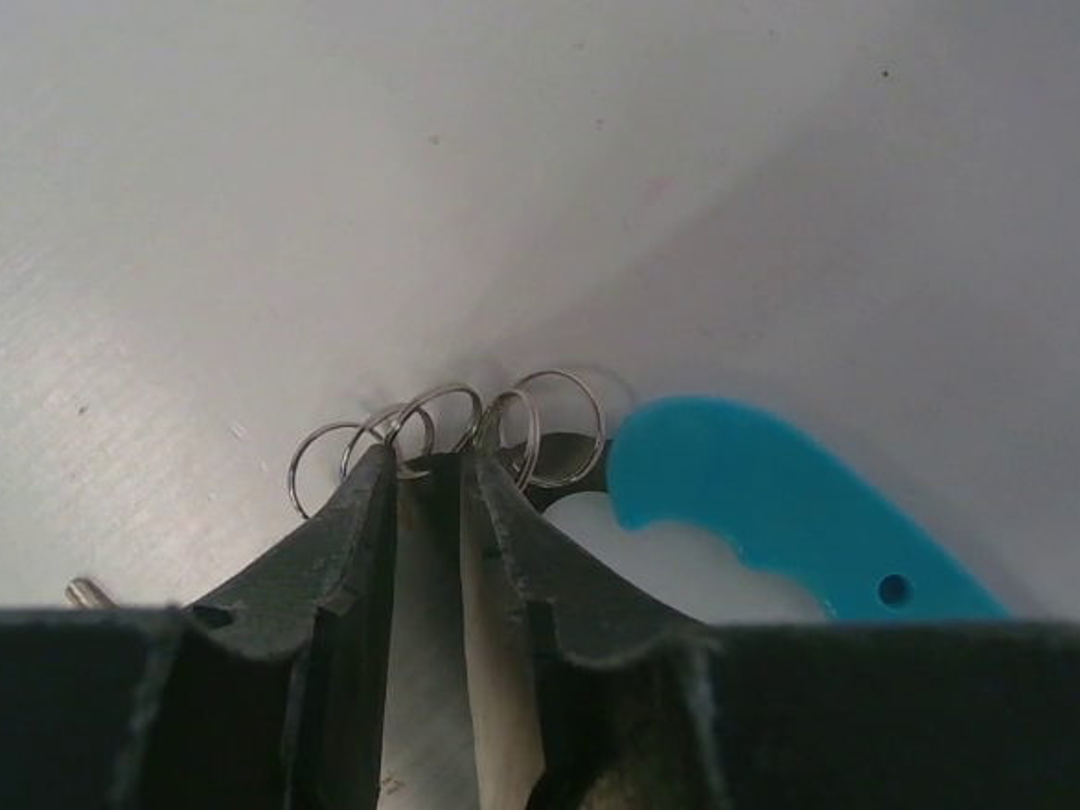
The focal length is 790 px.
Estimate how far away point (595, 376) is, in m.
0.160
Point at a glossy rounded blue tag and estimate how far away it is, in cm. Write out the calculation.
Position in the image: (718, 468)
Opposite edges: (616, 434), (995, 601)
Apparent size = sqrt((995 - 616)^2 + (601 - 434)^2) = 414 px
True size ≈ 7.8 cm
Depth = focal length * true size / apparent size = 790 * 7.8 / 414 = 14.9 cm
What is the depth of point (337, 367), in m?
0.165
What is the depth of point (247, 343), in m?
0.167
